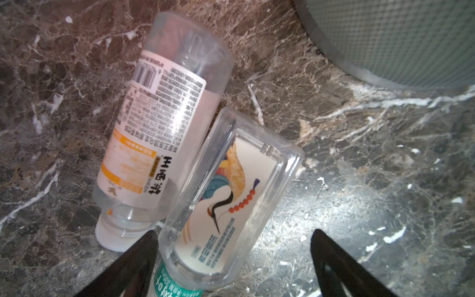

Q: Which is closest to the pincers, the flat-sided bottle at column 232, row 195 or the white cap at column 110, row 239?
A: The flat-sided bottle is closer.
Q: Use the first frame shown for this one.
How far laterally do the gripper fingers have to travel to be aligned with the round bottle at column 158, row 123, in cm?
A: Around 4.2 cm left.
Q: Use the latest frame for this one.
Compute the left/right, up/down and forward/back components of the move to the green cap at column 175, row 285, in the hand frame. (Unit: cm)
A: It's 3.8 cm left, 4.2 cm down and 0.1 cm back.
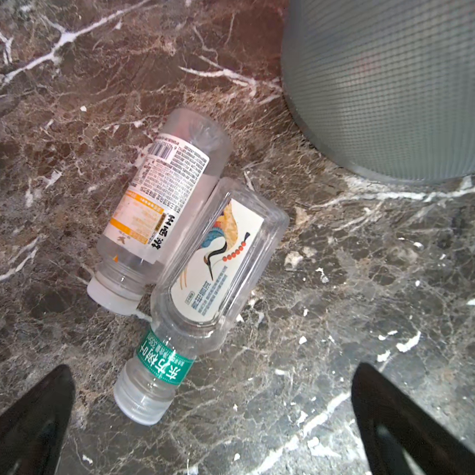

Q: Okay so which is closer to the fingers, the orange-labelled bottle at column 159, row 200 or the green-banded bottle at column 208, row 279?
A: The nearer one: the green-banded bottle.
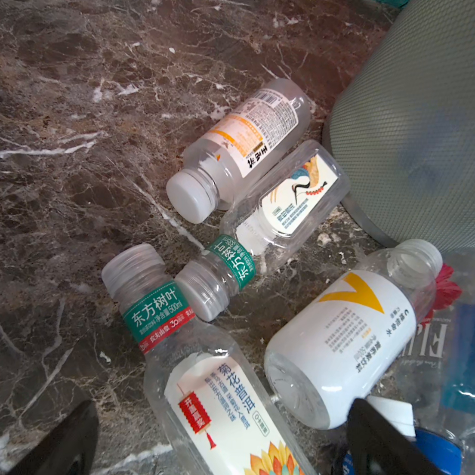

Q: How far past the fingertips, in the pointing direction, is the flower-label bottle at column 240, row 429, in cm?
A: About 4.0 cm, forward only.
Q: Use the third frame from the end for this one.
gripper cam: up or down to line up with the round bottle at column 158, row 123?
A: Go up to aim at the round bottle at column 158, row 123.
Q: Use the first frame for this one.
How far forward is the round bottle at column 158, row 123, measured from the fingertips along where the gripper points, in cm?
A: That'd be 3.1 cm.
